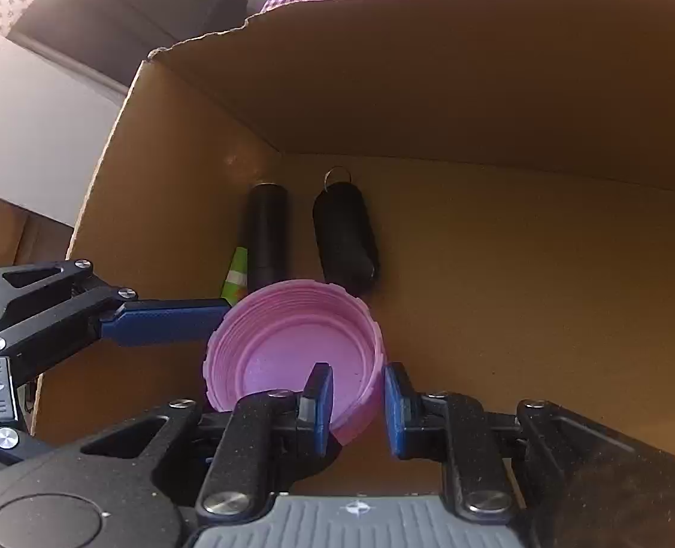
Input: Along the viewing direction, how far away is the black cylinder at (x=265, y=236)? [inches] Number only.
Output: 9.6
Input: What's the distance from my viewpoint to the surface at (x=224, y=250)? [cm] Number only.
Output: 24.9
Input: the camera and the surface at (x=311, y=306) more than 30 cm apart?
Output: no
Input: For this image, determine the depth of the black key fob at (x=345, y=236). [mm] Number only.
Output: 217
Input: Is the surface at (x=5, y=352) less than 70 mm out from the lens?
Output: no
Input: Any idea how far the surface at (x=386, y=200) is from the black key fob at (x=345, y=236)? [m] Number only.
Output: 0.030
